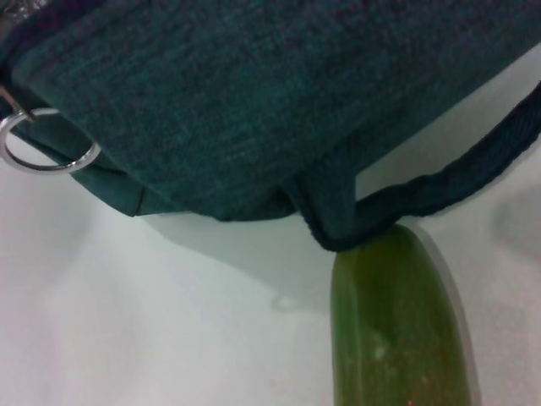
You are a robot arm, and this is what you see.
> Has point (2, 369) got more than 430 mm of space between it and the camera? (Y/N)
N
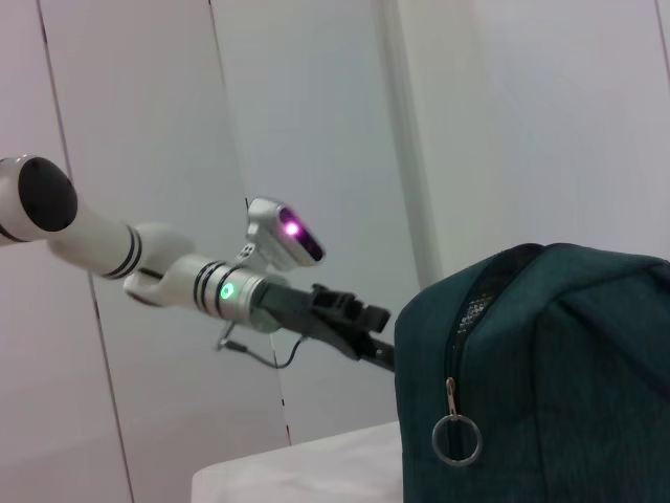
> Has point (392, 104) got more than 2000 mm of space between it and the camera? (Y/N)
N
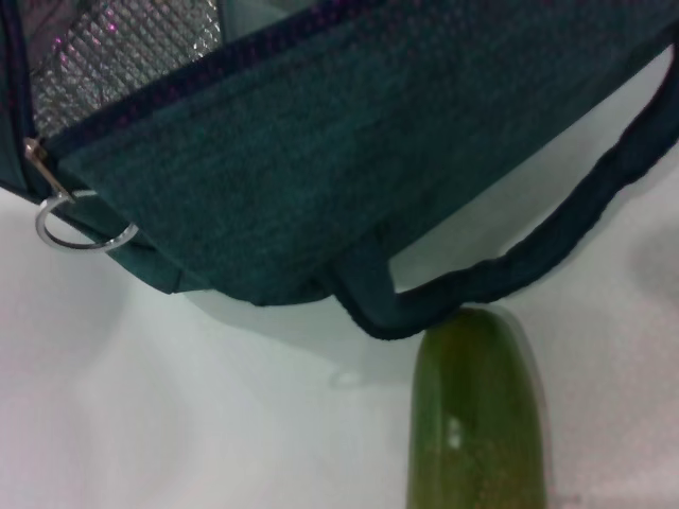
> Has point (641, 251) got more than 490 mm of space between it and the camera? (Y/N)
N
